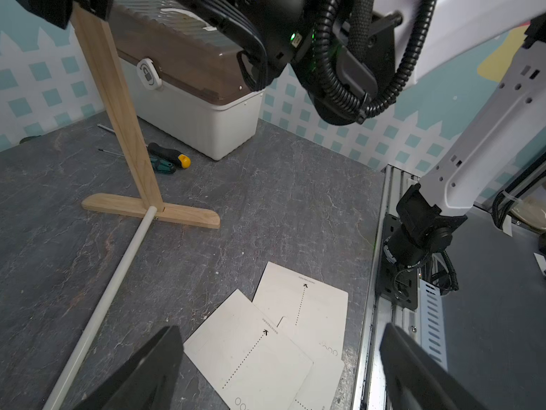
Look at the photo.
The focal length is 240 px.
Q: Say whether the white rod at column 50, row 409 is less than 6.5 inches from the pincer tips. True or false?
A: false
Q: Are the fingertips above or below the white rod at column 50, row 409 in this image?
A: above
